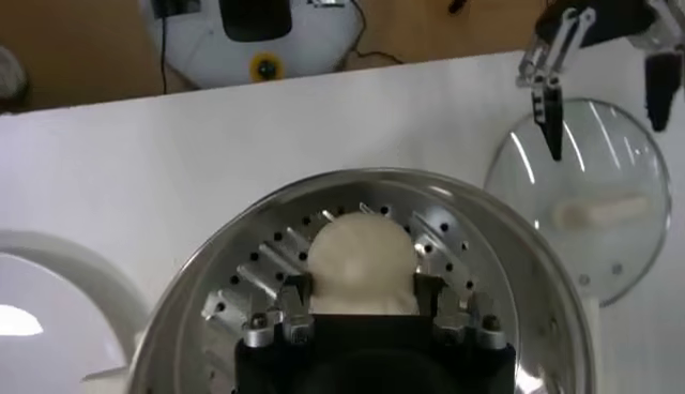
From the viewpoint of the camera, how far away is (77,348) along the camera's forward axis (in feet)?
1.234

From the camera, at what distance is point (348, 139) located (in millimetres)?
428

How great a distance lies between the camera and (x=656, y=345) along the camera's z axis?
1.665 ft

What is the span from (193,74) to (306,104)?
580 mm

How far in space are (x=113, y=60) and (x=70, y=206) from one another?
2.738 feet

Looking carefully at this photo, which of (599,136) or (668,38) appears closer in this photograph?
(668,38)

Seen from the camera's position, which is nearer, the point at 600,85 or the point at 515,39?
the point at 600,85

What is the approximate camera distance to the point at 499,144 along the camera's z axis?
462 millimetres

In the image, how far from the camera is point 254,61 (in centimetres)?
87.6

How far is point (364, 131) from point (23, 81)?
1091mm

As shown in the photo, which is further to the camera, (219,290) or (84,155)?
(84,155)

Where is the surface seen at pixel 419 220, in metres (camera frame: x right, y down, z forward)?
(0.059, 0.017, 0.284)

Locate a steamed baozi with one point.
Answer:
(361, 261)

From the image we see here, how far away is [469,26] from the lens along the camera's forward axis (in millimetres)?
1144

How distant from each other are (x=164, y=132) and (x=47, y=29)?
0.955 metres

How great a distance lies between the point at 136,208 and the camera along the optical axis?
1.276 ft

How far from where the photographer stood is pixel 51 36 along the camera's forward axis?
3.224ft

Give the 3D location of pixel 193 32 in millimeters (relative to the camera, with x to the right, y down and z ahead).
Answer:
(-375, -406, 852)
